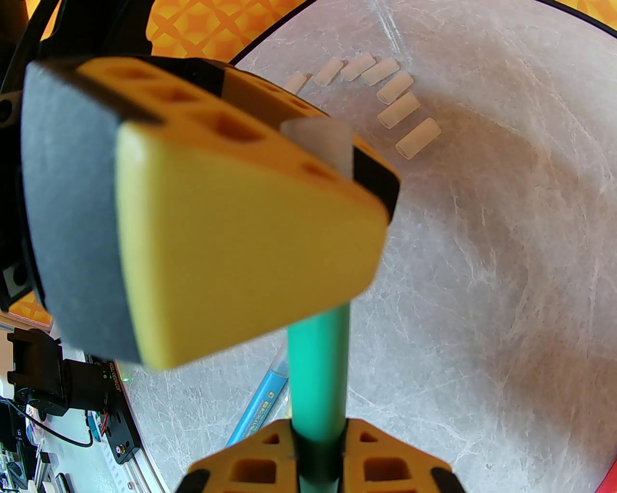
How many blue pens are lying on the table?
There is one blue pen on the table.
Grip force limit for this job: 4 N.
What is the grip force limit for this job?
4 N
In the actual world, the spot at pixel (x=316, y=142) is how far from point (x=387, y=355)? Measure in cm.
16.2 centimeters
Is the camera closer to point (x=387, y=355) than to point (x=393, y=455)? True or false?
false
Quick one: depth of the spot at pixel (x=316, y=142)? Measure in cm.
6.0 centimeters
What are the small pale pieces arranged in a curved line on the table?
They are small beige rectangular blocks, a bit like dominoes.
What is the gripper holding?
A green cylindrical object
